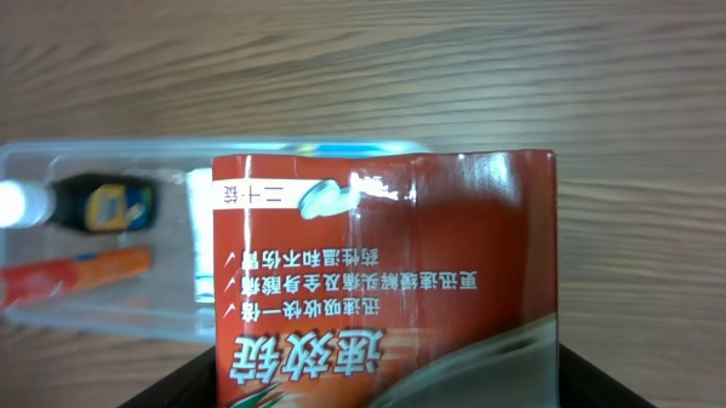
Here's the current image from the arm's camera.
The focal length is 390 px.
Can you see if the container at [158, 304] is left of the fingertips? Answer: yes
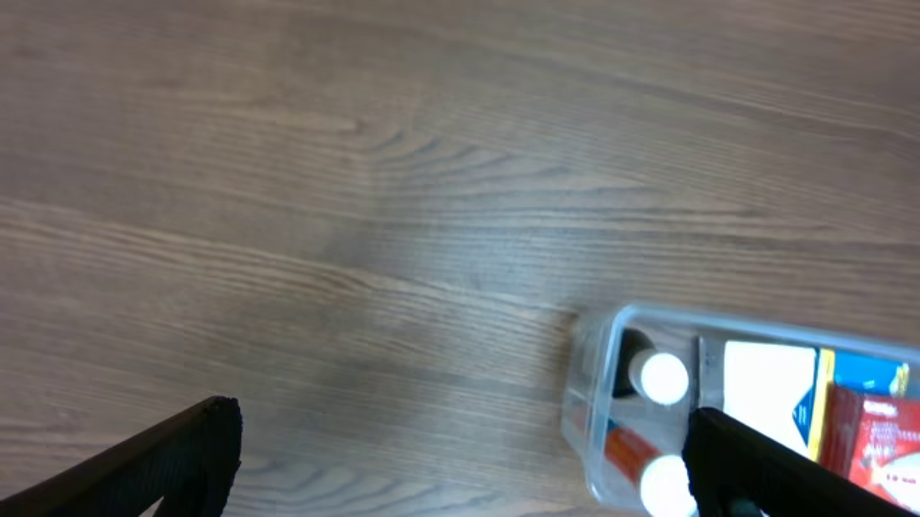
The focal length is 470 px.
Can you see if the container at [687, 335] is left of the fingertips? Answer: no
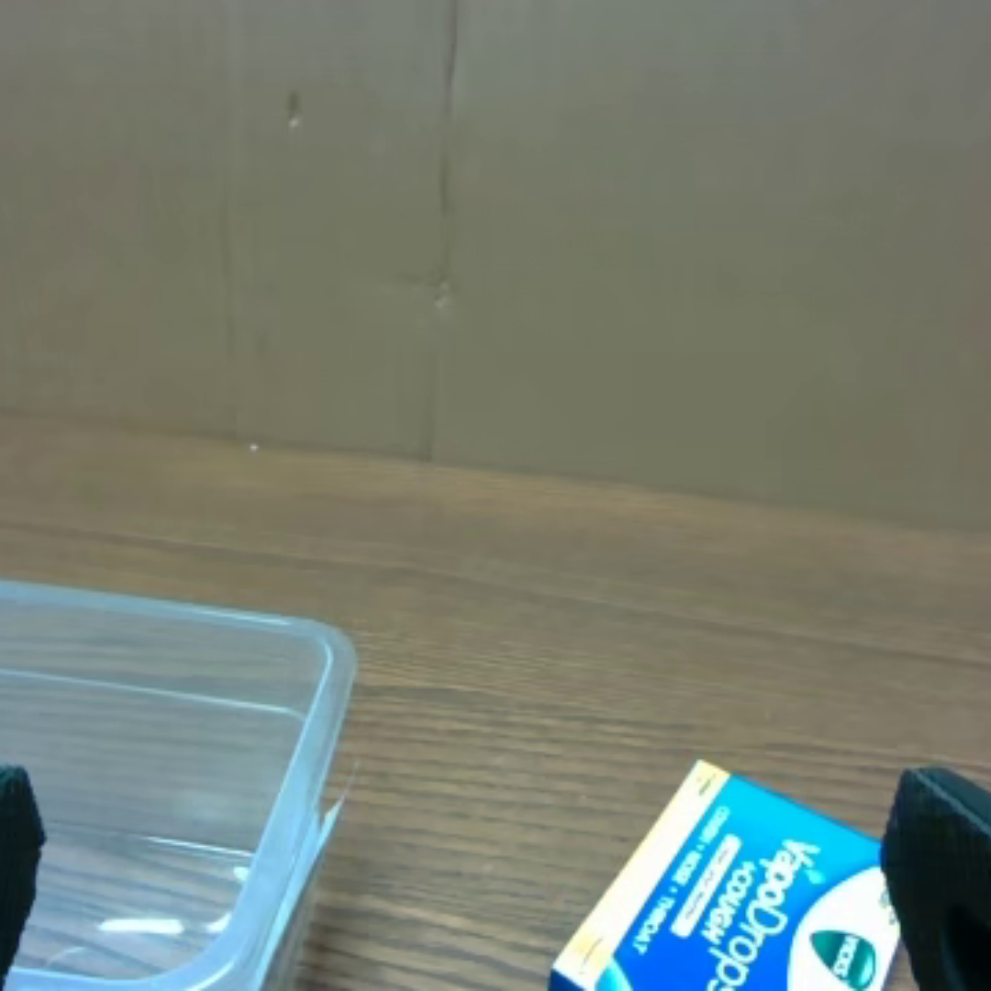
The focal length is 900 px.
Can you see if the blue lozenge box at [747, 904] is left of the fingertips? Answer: no
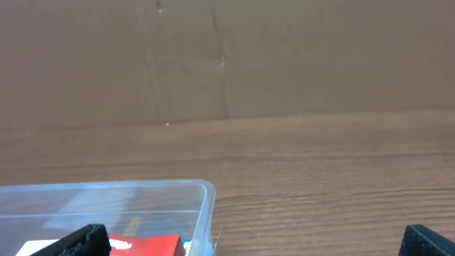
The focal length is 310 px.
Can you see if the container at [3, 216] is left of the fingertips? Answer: yes
